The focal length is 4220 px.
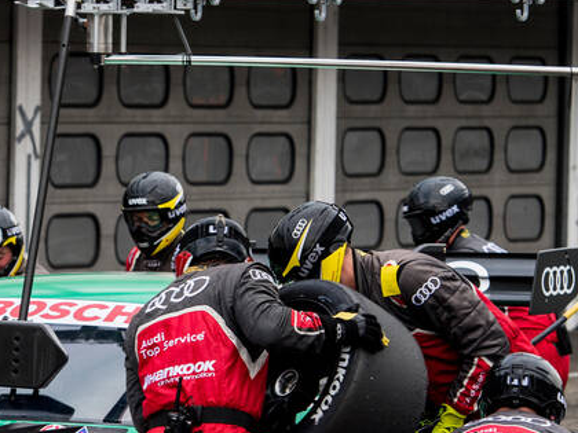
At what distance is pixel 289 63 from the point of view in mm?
16623

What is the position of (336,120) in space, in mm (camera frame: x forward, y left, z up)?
(38868, -436, 886)

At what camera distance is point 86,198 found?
115 ft

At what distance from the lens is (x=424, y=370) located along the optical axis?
46.4ft

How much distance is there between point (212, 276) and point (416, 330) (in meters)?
2.46

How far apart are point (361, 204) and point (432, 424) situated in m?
23.6

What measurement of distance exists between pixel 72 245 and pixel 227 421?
2201 centimetres

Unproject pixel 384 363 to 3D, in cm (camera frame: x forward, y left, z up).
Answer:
(1386, -31, -48)

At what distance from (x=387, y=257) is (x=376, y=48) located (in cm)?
2369

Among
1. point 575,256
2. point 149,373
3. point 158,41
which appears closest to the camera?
point 149,373

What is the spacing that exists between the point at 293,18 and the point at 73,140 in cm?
351

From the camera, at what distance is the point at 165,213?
20876mm

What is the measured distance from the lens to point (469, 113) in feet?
136

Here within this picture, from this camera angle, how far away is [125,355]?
14.2 meters

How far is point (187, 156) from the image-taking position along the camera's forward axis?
36.7 m

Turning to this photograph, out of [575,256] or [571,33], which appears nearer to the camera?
[575,256]

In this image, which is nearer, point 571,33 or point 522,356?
point 522,356

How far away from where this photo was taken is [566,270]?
1799cm

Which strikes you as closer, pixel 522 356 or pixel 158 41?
pixel 522 356

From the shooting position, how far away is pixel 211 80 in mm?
36944

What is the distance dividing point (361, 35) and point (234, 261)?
24.9m

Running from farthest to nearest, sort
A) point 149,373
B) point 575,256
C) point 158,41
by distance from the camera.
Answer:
point 158,41 > point 575,256 > point 149,373

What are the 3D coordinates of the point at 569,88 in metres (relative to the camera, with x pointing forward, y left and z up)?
(42.71, -2.82, 1.29)
